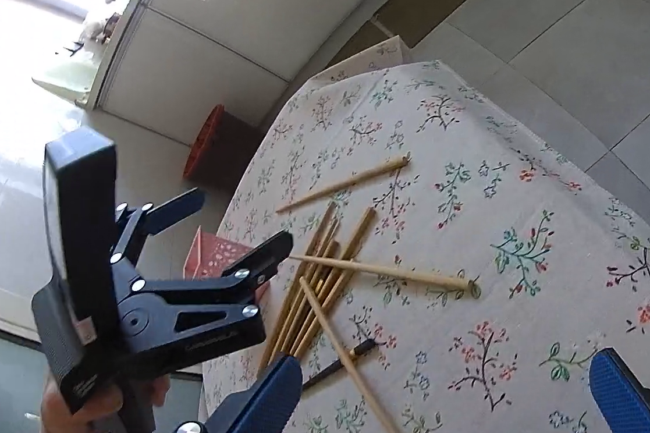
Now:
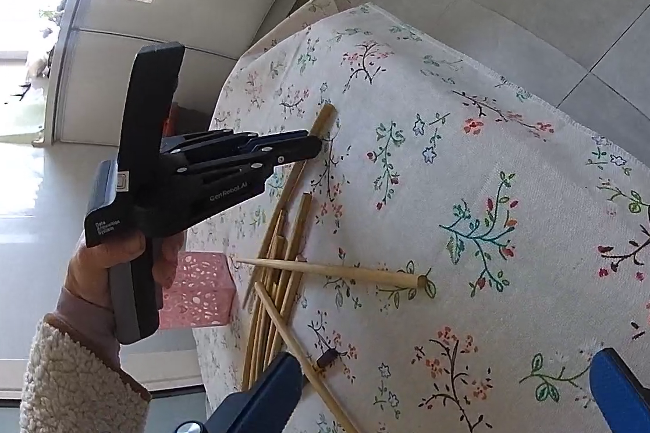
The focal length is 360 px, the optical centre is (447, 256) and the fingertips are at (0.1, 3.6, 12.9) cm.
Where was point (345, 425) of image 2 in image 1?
[372, 407]
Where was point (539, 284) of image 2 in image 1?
[563, 290]
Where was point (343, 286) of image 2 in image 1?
[394, 286]
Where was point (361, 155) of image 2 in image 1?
[429, 184]
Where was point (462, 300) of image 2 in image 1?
[501, 300]
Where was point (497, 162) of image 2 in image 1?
[542, 203]
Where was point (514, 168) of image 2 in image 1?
[553, 209]
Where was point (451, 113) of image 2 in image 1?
[511, 164]
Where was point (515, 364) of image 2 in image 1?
[538, 350]
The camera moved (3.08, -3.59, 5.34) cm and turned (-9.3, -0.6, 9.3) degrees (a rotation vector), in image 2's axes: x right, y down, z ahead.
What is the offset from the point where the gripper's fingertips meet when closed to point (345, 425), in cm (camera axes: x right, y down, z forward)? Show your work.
Match in image 1: (372, 407)
Lens distortion: too large to triangulate
Depth ≈ 22.4 cm
Right of the camera ≈ -7.0 cm
Down from the camera ≈ 11.8 cm
Offset = (right, down, depth) - fingertips = (-7.0, 11.8, 22.4) - (0.1, 3.6, 12.9) = (-7.1, 8.2, 9.5) cm
If I closed now, would that point be between the fingertips? no
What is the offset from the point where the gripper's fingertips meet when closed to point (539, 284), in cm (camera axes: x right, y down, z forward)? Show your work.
Match in image 1: (563, 290)
Lens distortion: small
Without the rotation = (563, 290) rotated by (9.3, 0.6, -9.3) degrees = (567, 212)
Parallax in y = 212 - 284 = -72 px
Pixels from centre = 212 - 256 = -44 px
Depth = (focal length * move down - pixels from centre * move ahead) / parallax = (360 * (-3.59) - (-44) * 5.34) / (-72) = (-1292.4 - (-234.96)) / (-72) = -1057.44 / (-72) = 14.7 cm
Right of the camera ≈ 3.9 cm
Down from the camera ≈ 1.2 cm
Offset = (right, down, depth) - fingertips = (3.9, 1.2, 14.7) - (0.1, 3.6, 12.9) = (3.8, -2.4, 1.8) cm
If I closed now, would that point be between the fingertips? no
